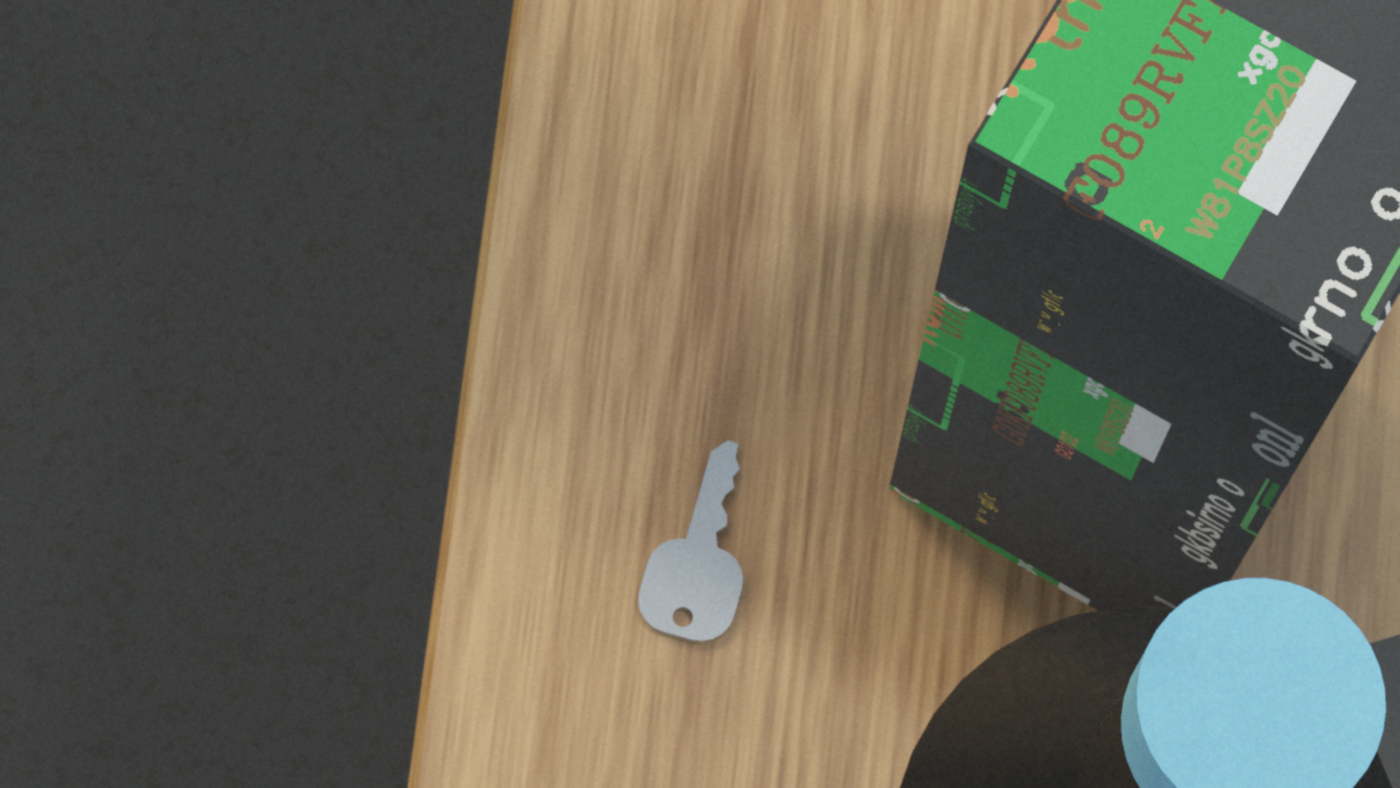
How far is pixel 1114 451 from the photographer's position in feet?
2.35

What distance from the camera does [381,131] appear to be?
1.51 meters

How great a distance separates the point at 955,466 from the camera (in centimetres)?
77.7

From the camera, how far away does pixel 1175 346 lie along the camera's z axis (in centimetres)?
65.0

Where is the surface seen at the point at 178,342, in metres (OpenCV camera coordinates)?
(-0.187, -0.018, 1.490)

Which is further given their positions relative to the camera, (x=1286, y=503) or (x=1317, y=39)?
(x=1286, y=503)

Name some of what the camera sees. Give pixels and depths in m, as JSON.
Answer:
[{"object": "box", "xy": [1157, 285], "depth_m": 0.630}]

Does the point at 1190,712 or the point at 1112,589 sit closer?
the point at 1190,712

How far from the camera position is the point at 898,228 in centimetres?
83.4

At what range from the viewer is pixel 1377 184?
0.62 meters

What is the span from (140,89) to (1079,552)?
0.80 m

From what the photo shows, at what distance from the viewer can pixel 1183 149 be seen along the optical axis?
621mm

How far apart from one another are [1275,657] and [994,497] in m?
0.28

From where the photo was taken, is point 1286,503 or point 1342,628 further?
point 1286,503

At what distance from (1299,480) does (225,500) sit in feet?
2.34

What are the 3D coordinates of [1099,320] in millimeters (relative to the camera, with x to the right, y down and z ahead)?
(63, -12, 659)

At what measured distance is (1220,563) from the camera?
2.426 ft

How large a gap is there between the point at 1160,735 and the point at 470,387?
342 mm
